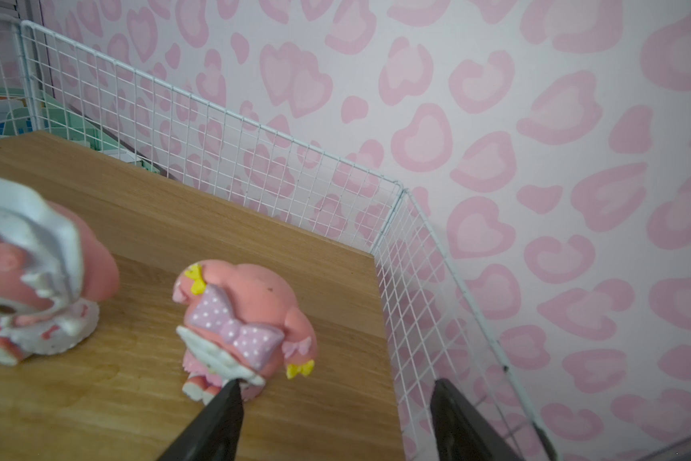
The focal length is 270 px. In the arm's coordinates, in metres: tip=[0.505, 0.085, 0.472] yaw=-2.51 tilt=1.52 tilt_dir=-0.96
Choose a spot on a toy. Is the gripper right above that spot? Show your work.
Toy: at (35, 271)
Spot straight below the gripper: (302, 450)
Offset right in the picture: about -0.100 m
Offset up in the picture: about 0.006 m
Picture right, in the arm's axes = (cos(yaw), sin(yaw)) = (cos(-2.51), sin(-2.51)) = (-0.807, -0.590)
Picture up, in the arm's axes = (-sin(yaw), cos(yaw)) = (0.590, -0.807)
Move = offset right * picture right + offset up * picture up = -0.100 * (-0.807, -0.590) + 0.006 * (0.590, -0.807) = (0.084, 0.054) m
Target = tip + move = (0.505, 0.085) + (0.084, 0.054) = (0.589, 0.139) m
Distance to move = sqrt(0.084^2 + 0.054^2) = 0.100 m
Lined up (within 0.02 m)? 0.100 >= 0.02, so no
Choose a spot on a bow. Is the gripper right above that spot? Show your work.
Bow: at (193, 273)
Spot straight below the gripper: (302, 450)
Offset right in the picture: about -0.063 m
Offset up in the picture: about 0.025 m
Picture right, in the arm's axes = (cos(yaw), sin(yaw)) = (cos(-2.51), sin(-2.51)) = (-0.807, -0.590)
Picture up, in the arm's axes = (-sin(yaw), cos(yaw)) = (0.590, -0.807)
Move = offset right * picture right + offset up * picture up = -0.063 * (-0.807, -0.590) + 0.025 * (0.590, -0.807) = (0.066, 0.017) m
Target = tip + move = (0.505, 0.085) + (0.066, 0.017) = (0.571, 0.102) m
Distance to move = sqrt(0.066^2 + 0.017^2) = 0.068 m
Lined up (within 0.02 m)? 0.068 >= 0.02, so no
